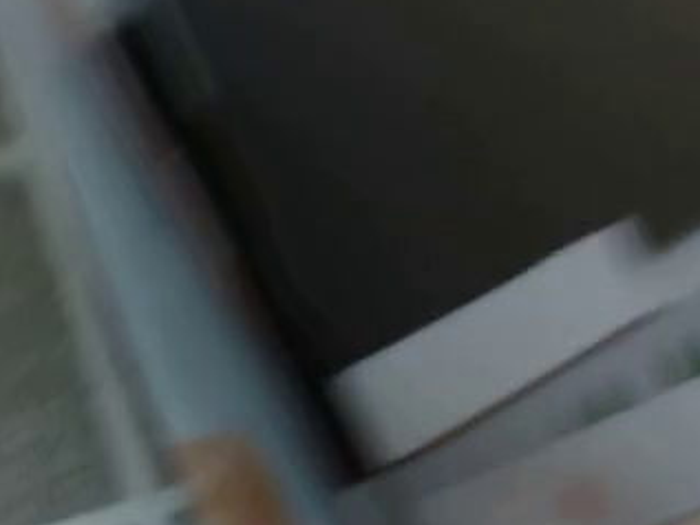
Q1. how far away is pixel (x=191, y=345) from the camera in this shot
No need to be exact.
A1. Depth: 0.14 m.

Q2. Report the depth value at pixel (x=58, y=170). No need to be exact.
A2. Roughly 0.14 m from the viewpoint.

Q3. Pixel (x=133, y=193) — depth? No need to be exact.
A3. Around 0.14 m.

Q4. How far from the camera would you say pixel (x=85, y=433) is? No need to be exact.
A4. Around 0.13 m.

